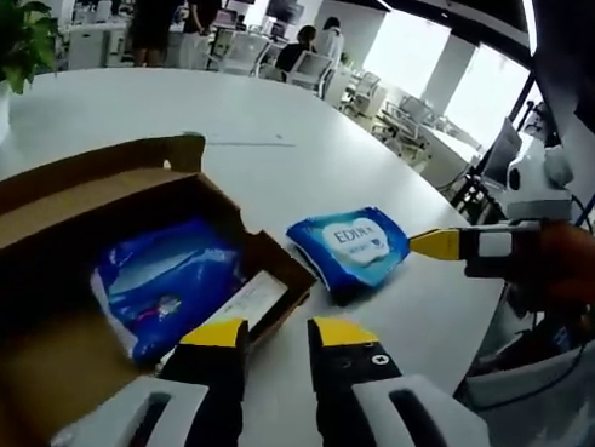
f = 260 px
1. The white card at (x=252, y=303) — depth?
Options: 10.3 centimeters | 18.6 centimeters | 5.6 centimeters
18.6 centimeters
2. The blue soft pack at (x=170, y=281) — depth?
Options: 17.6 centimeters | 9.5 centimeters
17.6 centimeters
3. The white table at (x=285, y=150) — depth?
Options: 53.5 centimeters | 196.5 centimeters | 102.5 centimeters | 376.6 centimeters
53.5 centimeters
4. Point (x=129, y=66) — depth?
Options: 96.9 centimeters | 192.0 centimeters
192.0 centimeters
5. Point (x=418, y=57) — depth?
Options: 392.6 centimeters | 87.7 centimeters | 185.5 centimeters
392.6 centimeters
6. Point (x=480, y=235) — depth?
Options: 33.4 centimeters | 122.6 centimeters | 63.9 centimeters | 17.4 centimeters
17.4 centimeters
